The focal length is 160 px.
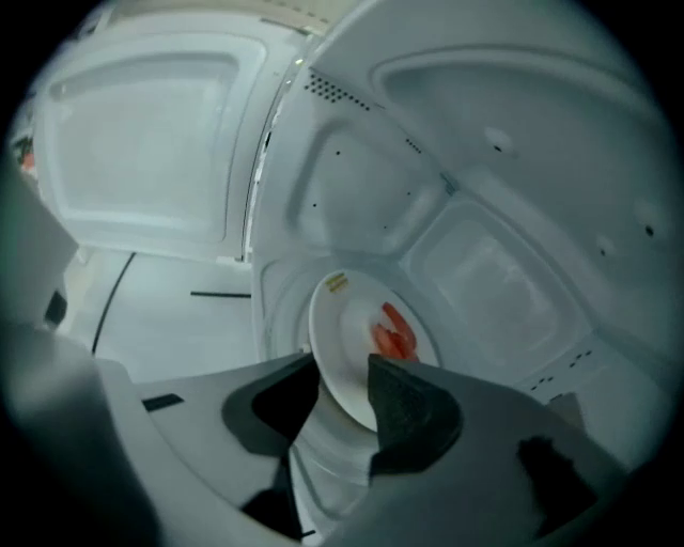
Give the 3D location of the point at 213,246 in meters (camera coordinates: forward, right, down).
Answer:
(0.159, -0.155, -0.031)

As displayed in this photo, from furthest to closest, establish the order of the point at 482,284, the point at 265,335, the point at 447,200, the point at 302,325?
the point at 447,200
the point at 482,284
the point at 302,325
the point at 265,335

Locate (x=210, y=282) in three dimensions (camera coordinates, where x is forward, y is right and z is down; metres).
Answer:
(0.156, -0.156, 0.012)

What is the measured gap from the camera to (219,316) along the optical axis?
0.461ft

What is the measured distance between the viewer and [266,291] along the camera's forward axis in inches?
5.59

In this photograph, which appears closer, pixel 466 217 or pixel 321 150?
pixel 321 150

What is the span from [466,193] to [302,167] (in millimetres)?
219

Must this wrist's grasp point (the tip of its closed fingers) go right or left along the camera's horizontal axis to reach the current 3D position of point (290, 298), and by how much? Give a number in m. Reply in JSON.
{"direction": "left", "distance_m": 0.045}

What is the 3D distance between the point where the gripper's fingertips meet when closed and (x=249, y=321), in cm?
10.6

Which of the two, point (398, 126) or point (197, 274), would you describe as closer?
point (398, 126)

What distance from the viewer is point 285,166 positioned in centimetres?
12.3

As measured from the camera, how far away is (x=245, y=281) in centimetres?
18.0

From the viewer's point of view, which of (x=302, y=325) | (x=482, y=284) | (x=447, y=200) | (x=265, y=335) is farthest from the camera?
(x=447, y=200)

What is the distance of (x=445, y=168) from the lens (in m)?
0.161

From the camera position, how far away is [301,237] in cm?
19.0

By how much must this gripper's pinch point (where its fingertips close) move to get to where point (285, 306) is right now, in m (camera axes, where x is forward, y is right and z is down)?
(0.036, -0.047, -0.022)

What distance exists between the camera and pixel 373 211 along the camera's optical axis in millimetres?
211

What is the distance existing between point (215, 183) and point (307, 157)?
0.299 ft

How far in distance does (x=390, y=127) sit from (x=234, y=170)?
151 millimetres

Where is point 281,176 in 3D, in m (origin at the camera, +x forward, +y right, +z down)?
(0.129, -0.057, -0.087)

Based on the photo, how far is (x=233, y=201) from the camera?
0.134 metres

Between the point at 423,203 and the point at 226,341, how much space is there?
1.003 ft

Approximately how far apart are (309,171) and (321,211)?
51mm

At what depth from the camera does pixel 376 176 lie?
0.172m

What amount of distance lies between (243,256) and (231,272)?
0.025 metres

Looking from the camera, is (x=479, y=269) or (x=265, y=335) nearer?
(x=265, y=335)
